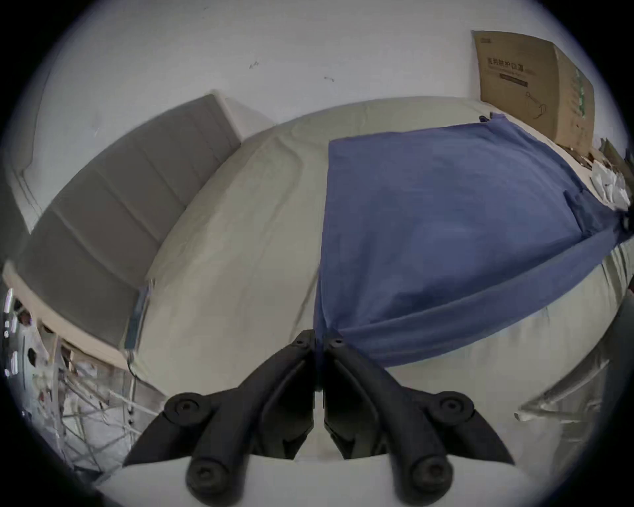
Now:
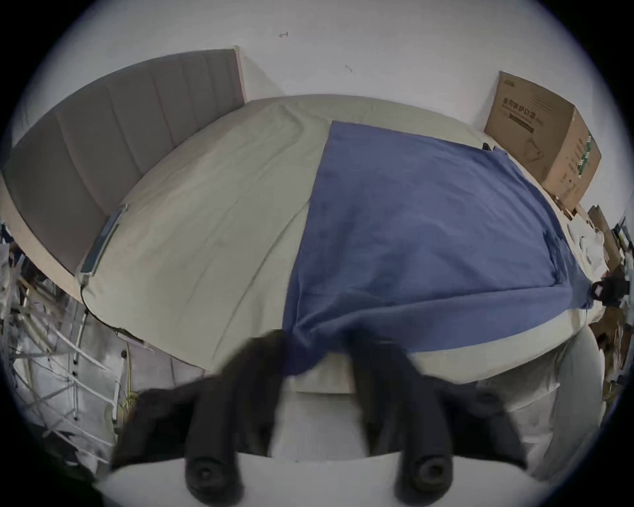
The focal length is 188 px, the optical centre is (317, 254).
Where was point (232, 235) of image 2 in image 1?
[257, 308]
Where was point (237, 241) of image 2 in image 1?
[263, 315]
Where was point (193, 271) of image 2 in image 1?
[230, 349]
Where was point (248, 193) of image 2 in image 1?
[262, 256]
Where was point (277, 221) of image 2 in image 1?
[297, 286]
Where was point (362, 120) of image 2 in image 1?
[358, 133]
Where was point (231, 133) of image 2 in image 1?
[234, 184]
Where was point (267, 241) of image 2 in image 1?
[291, 311]
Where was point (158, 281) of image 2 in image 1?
[201, 359]
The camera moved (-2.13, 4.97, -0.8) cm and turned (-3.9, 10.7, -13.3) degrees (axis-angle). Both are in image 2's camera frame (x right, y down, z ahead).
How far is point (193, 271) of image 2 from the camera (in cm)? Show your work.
In image 1: (230, 349)
Lens distortion: too large to triangulate
Estimated depth ≈ 17.6 cm
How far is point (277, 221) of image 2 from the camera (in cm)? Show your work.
In image 1: (297, 286)
Lens distortion: small
Without the rotation = (297, 286) rotated by (3.9, -10.7, 13.3) degrees = (255, 264)
Shift in y = 264 - 221 = 43 px
Pixels from centre = 264 - 254 = 10 px
Depth = (focal length · move down - pixels from centre · move ahead) / shift = (188 · 4.97 - 10 · (-0.8)) / 43 = (934.36 - (-8)) / 43 = 942.36 / 43 = 21.9 cm
